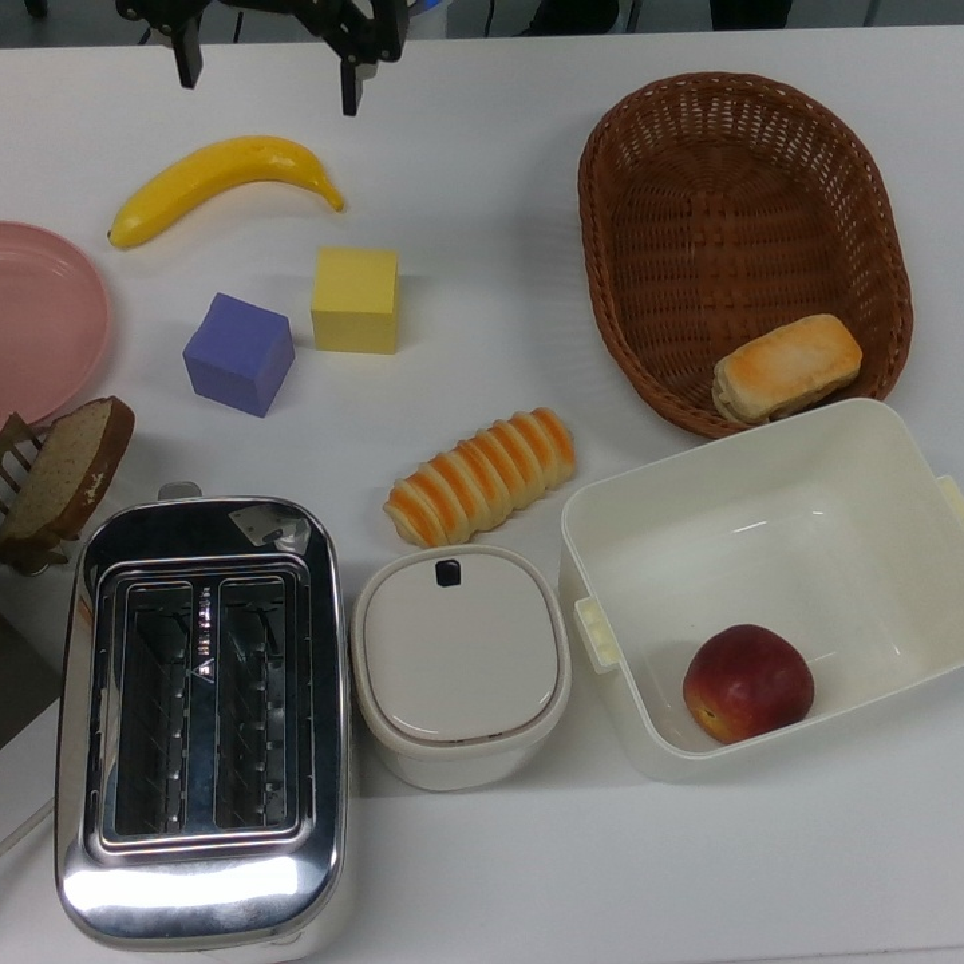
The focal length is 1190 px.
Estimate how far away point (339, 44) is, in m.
0.619
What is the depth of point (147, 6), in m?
0.625
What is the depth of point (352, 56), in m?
0.624
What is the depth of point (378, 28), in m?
0.606
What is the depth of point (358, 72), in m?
0.640
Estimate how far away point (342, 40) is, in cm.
61.6
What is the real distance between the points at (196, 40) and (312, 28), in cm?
8.8
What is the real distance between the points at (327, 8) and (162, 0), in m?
0.090
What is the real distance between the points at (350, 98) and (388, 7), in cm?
6.9
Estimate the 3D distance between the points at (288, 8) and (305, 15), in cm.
0.9
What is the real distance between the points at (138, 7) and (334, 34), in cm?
10.4
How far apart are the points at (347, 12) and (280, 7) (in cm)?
3.8
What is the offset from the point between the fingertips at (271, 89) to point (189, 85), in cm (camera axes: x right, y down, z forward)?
-4.4, 0.0, -0.7
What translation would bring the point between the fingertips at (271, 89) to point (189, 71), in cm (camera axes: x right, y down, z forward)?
-4.3, -0.5, -1.5
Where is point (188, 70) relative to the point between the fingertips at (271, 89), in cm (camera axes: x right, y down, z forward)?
-4.3, -0.6, -1.5
